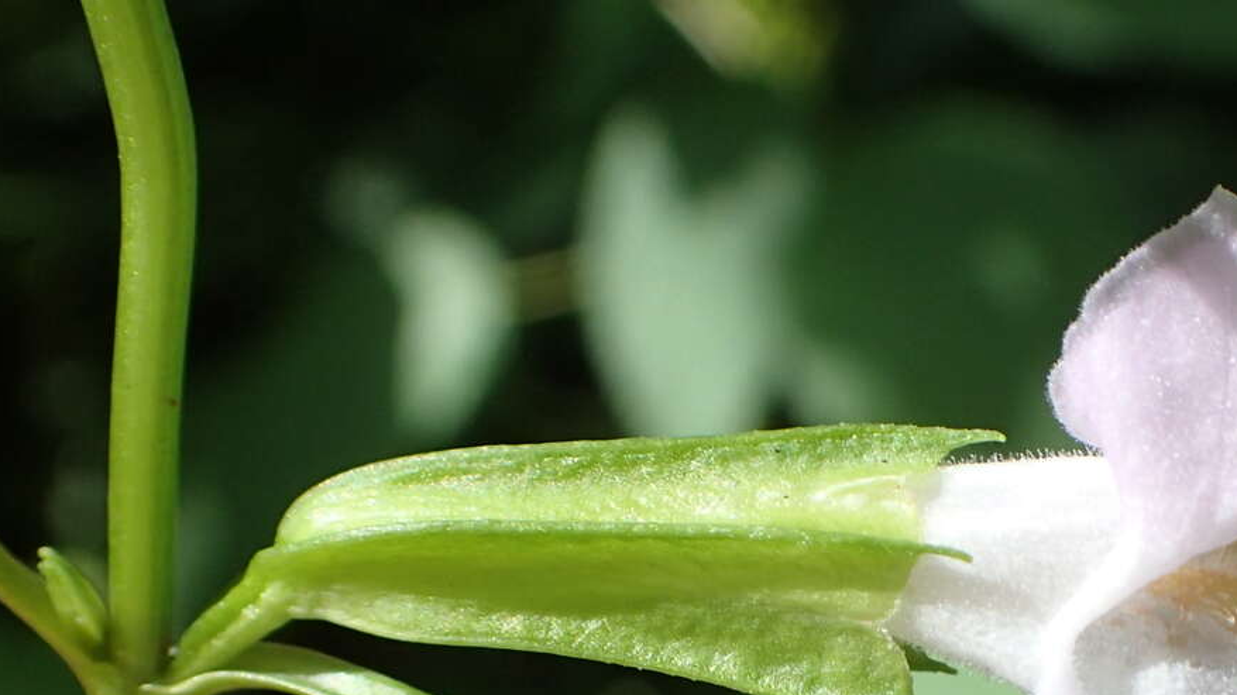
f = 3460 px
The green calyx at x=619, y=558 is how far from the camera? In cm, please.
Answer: approximately 8 cm
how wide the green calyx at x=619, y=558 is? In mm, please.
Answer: approximately 5 mm
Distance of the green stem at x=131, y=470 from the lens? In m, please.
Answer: approximately 0.08 m
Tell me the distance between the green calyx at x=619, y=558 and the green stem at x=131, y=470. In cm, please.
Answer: approximately 1 cm
